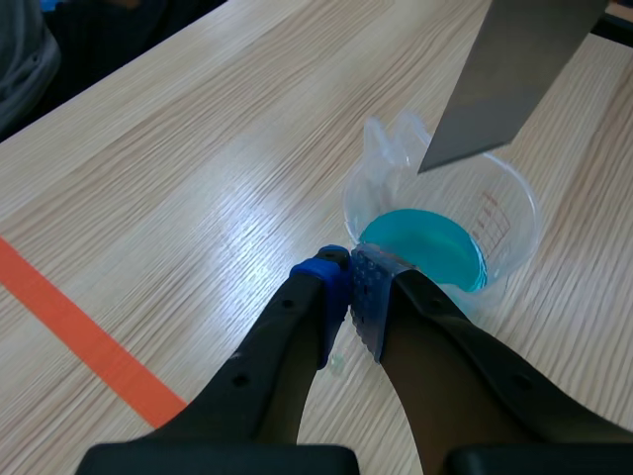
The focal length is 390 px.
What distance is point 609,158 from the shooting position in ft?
1.07

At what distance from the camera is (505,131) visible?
0.481ft

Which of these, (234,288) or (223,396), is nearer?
(223,396)

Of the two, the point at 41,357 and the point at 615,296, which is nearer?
the point at 41,357

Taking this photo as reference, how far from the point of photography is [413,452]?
211 millimetres

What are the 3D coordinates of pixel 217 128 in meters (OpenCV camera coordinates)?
(-0.087, -0.100, 0.330)

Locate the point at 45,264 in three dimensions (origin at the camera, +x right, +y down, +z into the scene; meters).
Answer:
(-0.187, 0.013, 0.261)

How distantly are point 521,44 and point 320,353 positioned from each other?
0.10m

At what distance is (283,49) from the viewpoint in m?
0.39

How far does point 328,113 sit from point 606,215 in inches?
9.34

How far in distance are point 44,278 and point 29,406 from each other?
0.08 meters

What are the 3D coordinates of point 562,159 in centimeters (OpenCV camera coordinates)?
(20.3, -7.2, 32.3)

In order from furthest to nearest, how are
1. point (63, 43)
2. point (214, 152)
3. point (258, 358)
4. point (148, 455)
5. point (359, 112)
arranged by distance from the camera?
point (63, 43) → point (359, 112) → point (214, 152) → point (258, 358) → point (148, 455)

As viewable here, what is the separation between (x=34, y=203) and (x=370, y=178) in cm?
25.0

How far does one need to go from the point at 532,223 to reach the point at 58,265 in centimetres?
29.0

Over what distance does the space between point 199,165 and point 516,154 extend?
26.2cm

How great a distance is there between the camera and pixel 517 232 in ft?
0.63

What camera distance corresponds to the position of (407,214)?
0.817 ft

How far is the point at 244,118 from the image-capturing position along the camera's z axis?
33.7 cm

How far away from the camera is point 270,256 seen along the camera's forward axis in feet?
0.89

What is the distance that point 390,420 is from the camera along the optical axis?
219mm

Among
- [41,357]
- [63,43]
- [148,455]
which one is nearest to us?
[148,455]

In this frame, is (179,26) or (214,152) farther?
(179,26)
